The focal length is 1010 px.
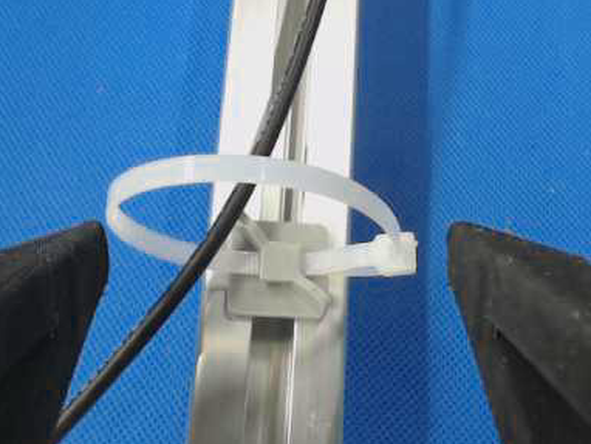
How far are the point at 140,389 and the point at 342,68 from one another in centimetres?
8.5

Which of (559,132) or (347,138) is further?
(559,132)

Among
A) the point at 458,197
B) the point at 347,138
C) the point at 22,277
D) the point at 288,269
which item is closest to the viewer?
the point at 22,277

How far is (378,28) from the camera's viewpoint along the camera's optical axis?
266mm

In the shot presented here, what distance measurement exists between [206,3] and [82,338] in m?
0.141

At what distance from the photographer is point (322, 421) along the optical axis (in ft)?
0.635

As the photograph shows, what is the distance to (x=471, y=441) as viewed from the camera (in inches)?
8.73

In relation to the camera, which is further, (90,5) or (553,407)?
(90,5)

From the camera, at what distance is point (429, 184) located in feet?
0.812

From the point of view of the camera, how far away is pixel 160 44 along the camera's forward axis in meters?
0.258

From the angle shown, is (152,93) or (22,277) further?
(152,93)

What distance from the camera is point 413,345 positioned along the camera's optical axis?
23.0 cm

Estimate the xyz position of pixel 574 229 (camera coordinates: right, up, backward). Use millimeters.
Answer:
(68, -2, -246)

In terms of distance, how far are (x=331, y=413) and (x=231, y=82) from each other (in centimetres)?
7.7

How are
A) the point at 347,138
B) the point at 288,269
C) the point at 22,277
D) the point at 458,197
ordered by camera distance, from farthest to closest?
1. the point at 458,197
2. the point at 347,138
3. the point at 288,269
4. the point at 22,277

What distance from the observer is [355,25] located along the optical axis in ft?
0.762

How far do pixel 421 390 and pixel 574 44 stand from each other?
0.350 feet

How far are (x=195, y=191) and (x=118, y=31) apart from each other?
5.0 centimetres

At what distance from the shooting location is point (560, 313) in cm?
11.1

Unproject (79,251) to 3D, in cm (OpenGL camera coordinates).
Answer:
(-3.0, -0.4, -13.9)

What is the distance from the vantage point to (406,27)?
26.7cm

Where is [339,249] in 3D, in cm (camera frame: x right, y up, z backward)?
(0.9, -0.5, -19.7)

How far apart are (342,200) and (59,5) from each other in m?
0.131
